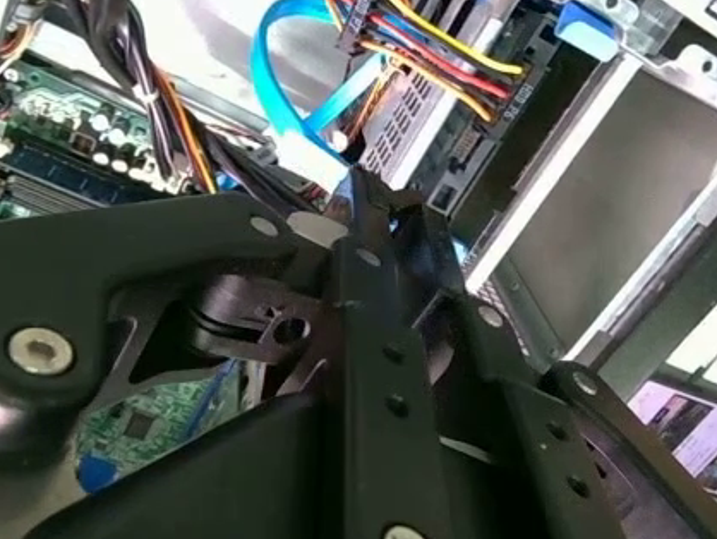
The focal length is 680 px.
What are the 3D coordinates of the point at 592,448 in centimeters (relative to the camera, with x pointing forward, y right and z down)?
(11.2, 3.8, 2.9)

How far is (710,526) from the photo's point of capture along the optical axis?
9.5cm

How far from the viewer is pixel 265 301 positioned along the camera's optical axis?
4.22 inches

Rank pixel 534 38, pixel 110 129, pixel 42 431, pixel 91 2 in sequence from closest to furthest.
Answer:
pixel 42 431 → pixel 534 38 → pixel 91 2 → pixel 110 129

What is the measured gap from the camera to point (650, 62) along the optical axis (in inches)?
7.55

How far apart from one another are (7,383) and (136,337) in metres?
0.030

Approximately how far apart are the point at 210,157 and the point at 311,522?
9.14 inches

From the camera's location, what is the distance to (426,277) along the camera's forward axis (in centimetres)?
13.5

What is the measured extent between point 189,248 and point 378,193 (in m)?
0.063

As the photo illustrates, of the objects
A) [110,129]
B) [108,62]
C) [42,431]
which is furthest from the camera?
[110,129]

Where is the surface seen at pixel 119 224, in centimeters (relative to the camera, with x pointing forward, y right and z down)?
(9.2, -3.3, -0.6)

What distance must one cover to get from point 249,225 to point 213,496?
5.1 centimetres

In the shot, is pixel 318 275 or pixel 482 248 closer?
pixel 318 275

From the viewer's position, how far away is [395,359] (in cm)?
9.4

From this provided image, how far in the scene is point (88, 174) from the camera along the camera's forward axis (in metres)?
0.321

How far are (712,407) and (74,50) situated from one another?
17.72 inches

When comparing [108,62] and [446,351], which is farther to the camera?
[108,62]

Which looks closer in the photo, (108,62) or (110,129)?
(108,62)

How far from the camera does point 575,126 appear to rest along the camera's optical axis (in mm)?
201

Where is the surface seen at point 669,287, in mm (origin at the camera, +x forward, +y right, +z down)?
(210, 95, 6)

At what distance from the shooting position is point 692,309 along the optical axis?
0.700 feet

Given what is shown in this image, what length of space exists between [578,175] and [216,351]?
0.237 meters

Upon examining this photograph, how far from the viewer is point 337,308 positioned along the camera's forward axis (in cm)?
10.2
